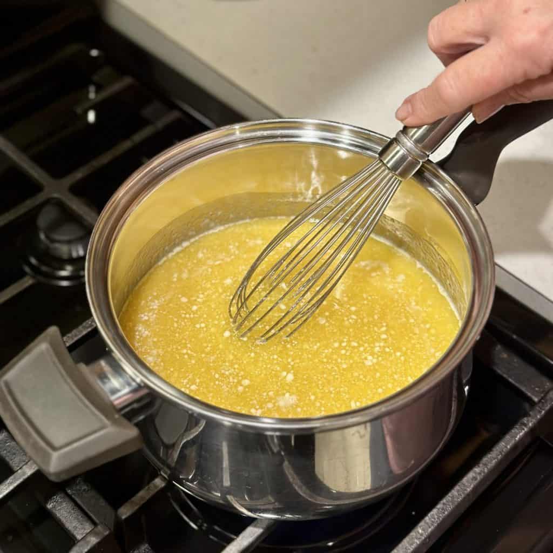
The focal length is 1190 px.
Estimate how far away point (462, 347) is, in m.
0.535
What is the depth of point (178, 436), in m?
0.539
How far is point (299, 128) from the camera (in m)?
0.630
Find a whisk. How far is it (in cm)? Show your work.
Location: (328, 237)
Edge pixels: (238, 333), (467, 109)
Size in pixels = √((467 - 238)² + (333 - 109)²) = 320 px
Real size ≈ 17.1 cm
Depth = focal length × real size / size in pixels = 1190 × 17.1 / 320 = 63.6 cm
